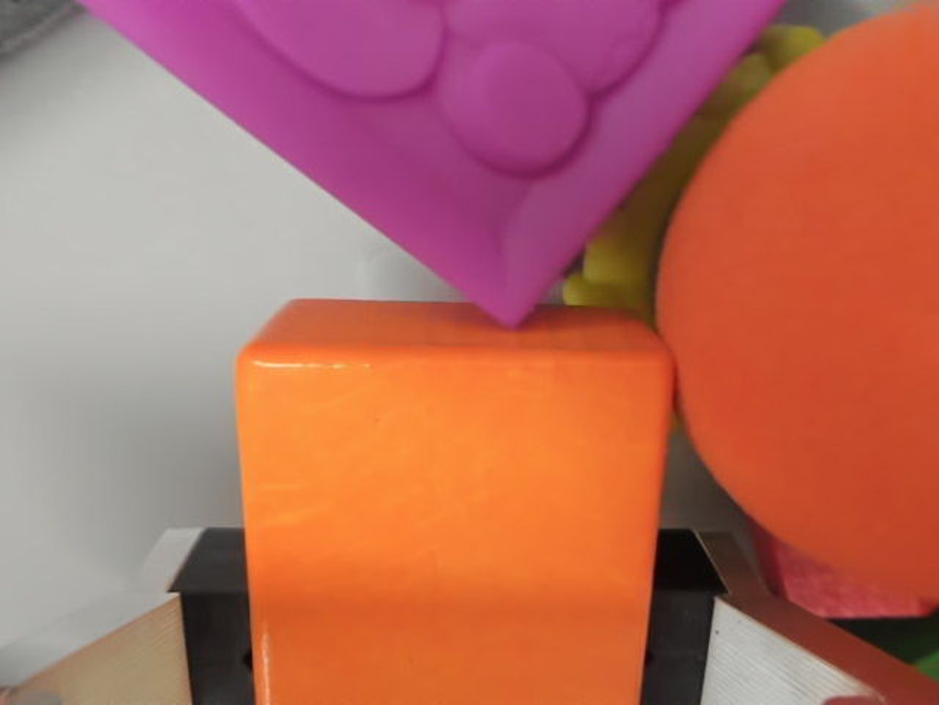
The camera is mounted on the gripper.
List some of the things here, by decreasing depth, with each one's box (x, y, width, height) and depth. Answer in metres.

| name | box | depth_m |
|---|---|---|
| red block | [751, 520, 187, 98] | 0.109 |
| yellow plastic toy | [562, 25, 263, 300] | 0.102 |
| purple plastic block | [87, 0, 695, 325] | 0.074 |
| orange ball | [659, 4, 280, 595] | 0.064 |

